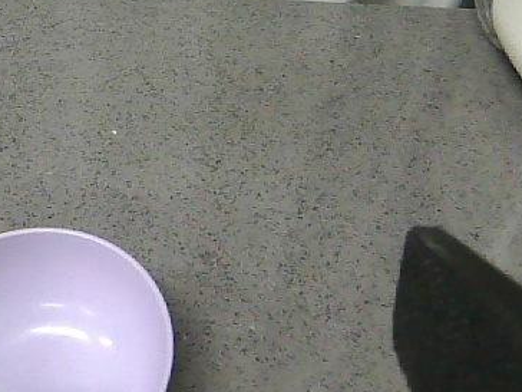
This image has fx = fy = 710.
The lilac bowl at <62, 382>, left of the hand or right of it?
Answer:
Left
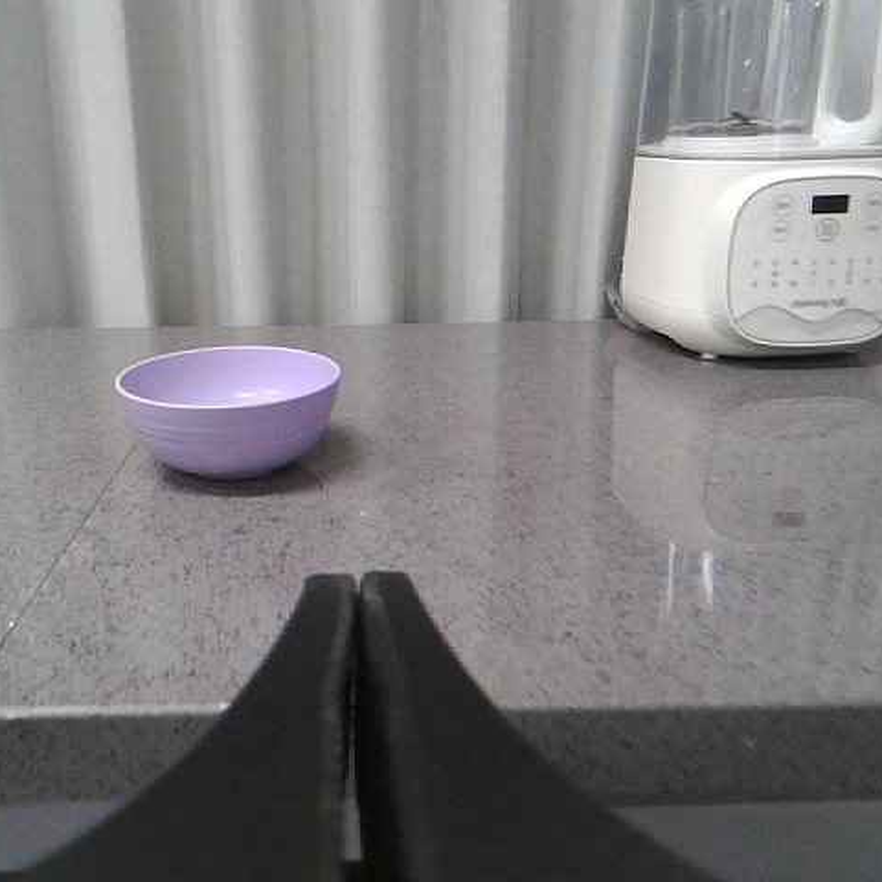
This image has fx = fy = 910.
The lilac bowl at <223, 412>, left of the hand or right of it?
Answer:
Left
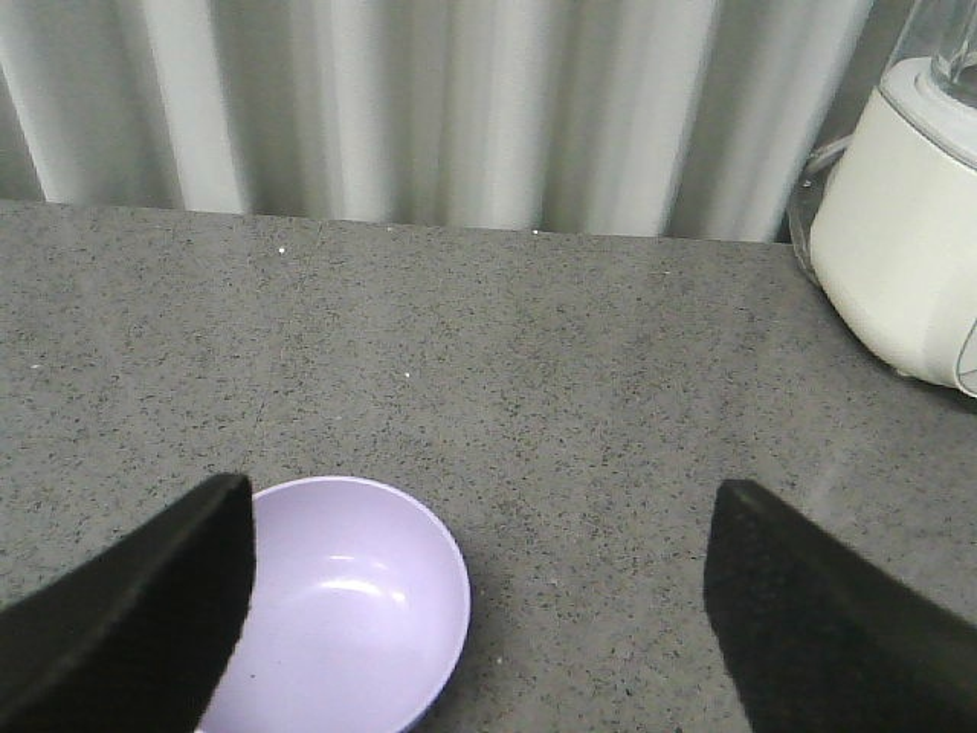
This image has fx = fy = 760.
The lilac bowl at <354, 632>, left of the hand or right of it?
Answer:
Left
